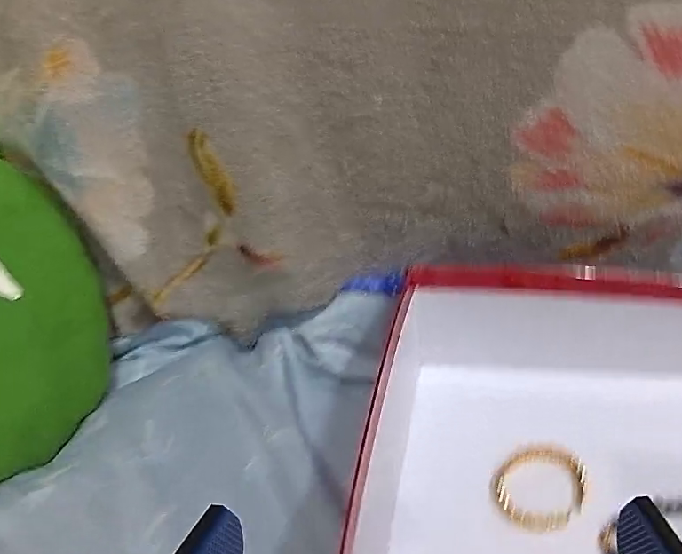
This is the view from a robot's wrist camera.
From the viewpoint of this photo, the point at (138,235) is 44 centimeters away.
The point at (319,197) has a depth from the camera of 40 centimeters.
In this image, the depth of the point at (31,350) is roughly 38 centimeters.
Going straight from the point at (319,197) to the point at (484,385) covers 18 centimeters.
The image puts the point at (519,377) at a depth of 38 centimeters.
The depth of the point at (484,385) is 38 centimeters.
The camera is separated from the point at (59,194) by 42 centimeters.
